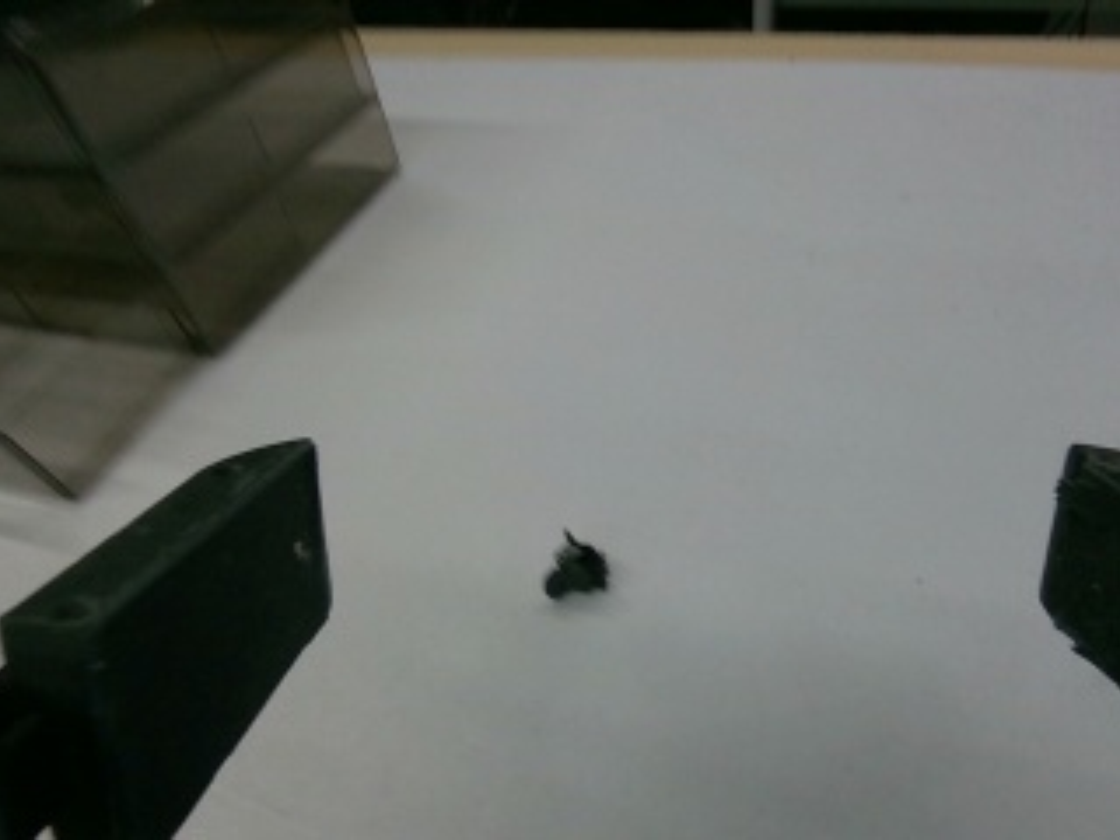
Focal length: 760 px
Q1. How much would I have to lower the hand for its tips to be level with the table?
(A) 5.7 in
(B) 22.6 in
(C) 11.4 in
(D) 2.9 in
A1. D

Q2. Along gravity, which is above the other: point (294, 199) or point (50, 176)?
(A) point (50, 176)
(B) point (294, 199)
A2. A

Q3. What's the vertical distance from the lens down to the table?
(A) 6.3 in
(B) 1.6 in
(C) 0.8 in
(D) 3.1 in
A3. A

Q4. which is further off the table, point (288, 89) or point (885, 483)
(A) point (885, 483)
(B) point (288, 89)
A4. B

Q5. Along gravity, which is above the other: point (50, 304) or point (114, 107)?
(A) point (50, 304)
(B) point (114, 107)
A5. B

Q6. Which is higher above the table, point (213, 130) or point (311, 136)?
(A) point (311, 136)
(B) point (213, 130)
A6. B

